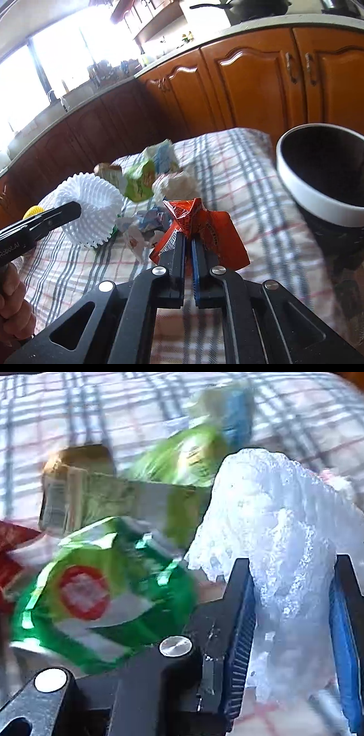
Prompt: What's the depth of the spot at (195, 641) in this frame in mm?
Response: Roughly 86 mm from the viewpoint.

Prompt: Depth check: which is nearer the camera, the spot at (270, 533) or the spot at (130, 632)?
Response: the spot at (270, 533)

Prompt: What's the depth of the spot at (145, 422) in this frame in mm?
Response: It's about 324 mm away.

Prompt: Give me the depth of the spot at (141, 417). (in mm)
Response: Maybe 326 mm.

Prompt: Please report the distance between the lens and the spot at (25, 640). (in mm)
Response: Roughly 167 mm from the viewpoint.

